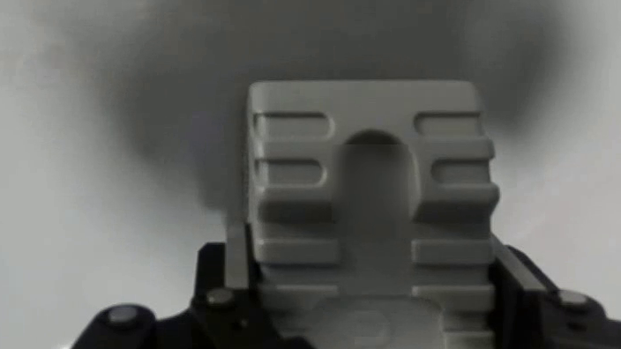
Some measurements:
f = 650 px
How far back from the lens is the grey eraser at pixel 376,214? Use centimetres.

about 14.6 centimetres

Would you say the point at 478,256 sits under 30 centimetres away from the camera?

yes

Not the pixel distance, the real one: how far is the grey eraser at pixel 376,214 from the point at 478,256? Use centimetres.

about 2.5 centimetres

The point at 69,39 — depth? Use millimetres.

about 171 millimetres

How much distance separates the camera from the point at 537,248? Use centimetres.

about 20.7 centimetres

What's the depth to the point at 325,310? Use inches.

about 5.6 inches

